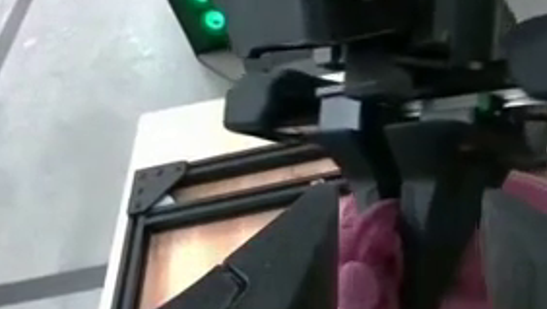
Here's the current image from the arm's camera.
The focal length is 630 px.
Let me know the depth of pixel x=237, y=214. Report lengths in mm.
approx. 659 millimeters
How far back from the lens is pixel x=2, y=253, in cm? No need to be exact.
approx. 194 centimeters
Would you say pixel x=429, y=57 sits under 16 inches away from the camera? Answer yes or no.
yes
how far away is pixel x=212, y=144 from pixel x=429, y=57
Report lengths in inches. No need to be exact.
approx. 21 inches
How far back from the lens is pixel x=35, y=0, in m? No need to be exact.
approx. 2.95 meters
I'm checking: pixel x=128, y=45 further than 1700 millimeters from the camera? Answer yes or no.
yes
